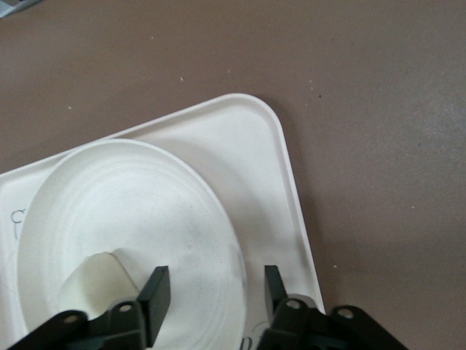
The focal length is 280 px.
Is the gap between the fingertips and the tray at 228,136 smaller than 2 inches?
no
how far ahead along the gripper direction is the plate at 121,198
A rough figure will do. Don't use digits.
three inches
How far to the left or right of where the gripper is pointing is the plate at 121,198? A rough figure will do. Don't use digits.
left by three inches
